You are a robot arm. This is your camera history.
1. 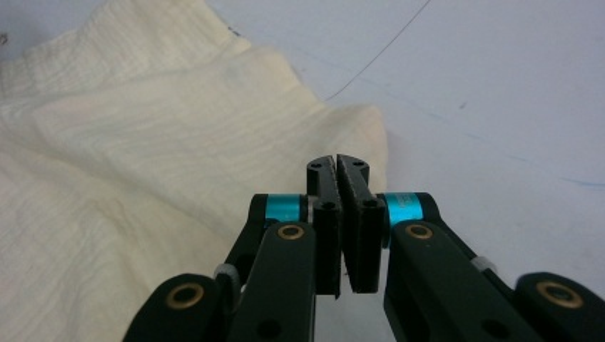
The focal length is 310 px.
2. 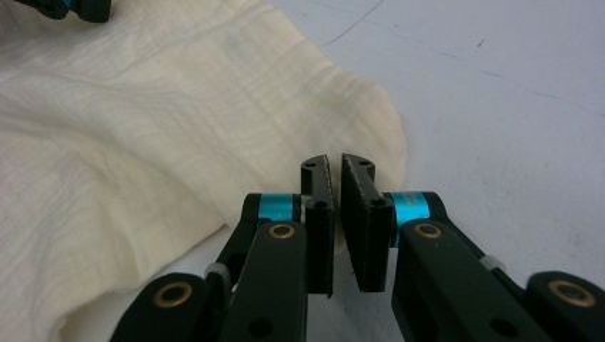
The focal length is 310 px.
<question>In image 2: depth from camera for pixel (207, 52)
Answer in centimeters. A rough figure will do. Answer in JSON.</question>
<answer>{"answer_cm": 17}</answer>
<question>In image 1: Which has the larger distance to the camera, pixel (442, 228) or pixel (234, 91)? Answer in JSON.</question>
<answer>{"answer": "pixel (234, 91)"}</answer>
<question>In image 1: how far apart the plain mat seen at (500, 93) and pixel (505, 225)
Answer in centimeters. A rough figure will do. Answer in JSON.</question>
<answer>{"answer_cm": 7}</answer>
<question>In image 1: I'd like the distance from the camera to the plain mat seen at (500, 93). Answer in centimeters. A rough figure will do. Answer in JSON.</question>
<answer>{"answer_cm": 15}</answer>
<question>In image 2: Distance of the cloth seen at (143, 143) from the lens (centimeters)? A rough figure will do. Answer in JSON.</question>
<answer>{"answer_cm": 14}</answer>
